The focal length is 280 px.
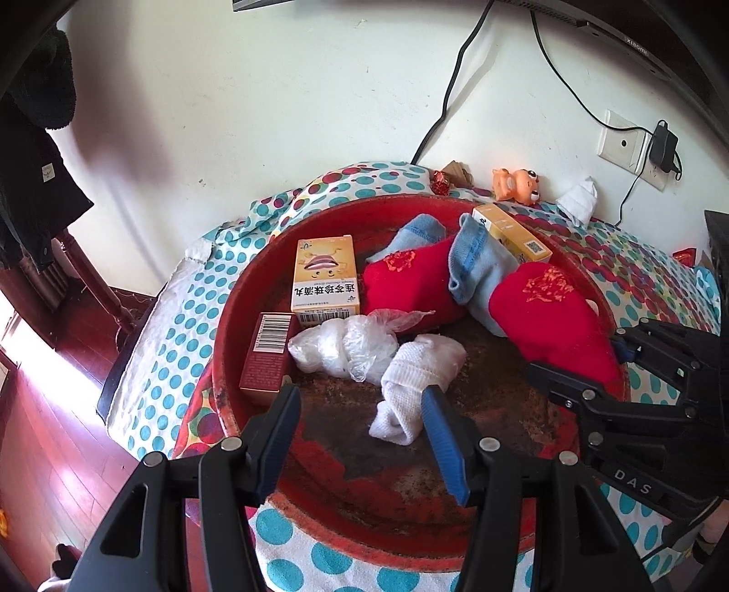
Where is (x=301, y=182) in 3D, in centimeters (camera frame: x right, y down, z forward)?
(-10.7, -23.9, 45.8)

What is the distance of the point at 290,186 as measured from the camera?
470mm

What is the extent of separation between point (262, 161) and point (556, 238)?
1.629 feet

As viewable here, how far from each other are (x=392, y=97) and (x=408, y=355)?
36.8 centimetres

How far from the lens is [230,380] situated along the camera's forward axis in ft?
0.520

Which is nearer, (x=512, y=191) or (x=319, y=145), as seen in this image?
(x=512, y=191)

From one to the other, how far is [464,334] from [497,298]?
2.15 inches

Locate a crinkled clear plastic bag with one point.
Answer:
[342,349]

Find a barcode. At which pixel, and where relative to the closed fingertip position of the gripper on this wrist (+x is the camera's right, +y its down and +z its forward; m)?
[272,334], offset (-0.060, -0.021, 0.054)

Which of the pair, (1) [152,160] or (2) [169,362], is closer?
(2) [169,362]

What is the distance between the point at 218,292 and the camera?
46.8 cm

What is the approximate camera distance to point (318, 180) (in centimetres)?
36.2

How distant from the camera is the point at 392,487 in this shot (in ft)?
0.478

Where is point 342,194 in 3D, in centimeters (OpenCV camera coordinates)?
(-2.1, -14.8, 32.1)

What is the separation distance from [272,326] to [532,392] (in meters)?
0.198

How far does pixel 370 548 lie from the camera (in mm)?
95

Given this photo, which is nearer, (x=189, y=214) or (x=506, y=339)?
(x=506, y=339)

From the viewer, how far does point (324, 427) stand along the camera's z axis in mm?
173

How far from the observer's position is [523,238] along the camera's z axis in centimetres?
21.3
